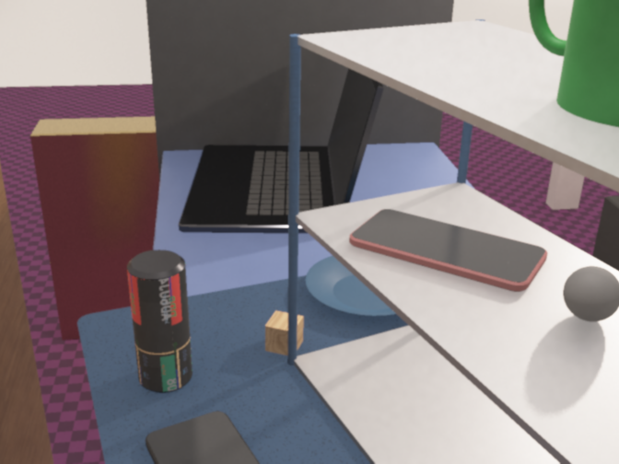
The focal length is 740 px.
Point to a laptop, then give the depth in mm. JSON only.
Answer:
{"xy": [262, 172], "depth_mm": 1205}

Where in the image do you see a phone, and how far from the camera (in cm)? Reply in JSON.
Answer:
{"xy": [451, 249], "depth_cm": 61.0}

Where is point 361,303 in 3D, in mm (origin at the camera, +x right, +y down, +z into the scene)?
(61, 84, 862)

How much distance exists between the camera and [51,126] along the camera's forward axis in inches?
80.47

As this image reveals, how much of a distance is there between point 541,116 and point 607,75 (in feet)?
0.134

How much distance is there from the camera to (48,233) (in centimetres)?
211.5

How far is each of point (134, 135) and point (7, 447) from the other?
0.985m

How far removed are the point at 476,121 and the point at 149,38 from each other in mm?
929

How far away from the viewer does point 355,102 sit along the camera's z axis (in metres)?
1.105

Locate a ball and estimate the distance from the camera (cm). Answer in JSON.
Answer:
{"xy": [592, 294], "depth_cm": 50.8}

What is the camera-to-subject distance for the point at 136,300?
26.35 inches

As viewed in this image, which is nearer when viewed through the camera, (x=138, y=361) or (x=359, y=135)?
(x=138, y=361)

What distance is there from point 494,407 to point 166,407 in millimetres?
310

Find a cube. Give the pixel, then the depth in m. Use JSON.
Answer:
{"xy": [280, 332], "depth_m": 0.764}

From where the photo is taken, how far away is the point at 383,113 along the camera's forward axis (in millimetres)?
1354

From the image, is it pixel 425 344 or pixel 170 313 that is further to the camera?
pixel 425 344

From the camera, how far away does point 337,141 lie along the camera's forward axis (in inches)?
47.46

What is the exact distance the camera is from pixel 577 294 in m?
0.514

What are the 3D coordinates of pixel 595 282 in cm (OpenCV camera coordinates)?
(19.8, 3.5, 50.9)

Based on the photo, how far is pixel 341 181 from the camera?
1.073 meters
